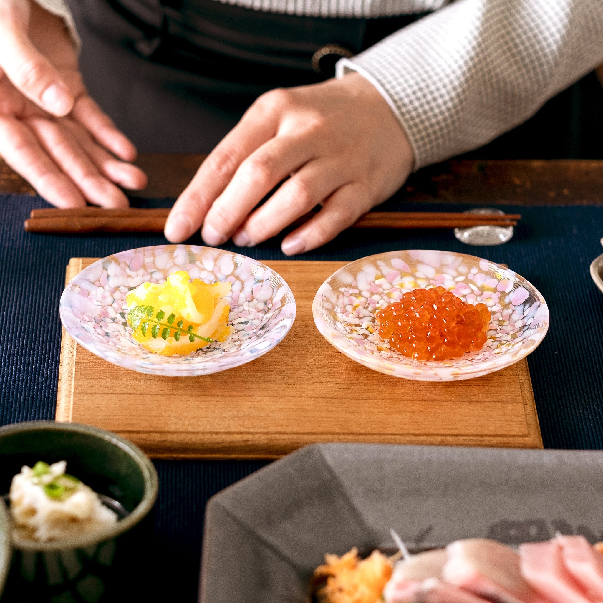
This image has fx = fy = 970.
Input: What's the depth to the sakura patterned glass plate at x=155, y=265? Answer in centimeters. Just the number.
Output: 41.9
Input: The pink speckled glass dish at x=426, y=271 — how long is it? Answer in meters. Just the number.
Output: 0.098
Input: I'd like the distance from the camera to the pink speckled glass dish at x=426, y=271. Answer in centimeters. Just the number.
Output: 42.9
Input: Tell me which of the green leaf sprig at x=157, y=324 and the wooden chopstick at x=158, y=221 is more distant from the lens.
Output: wooden chopstick
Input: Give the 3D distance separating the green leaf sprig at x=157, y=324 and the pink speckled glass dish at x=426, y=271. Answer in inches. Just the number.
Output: 4.9
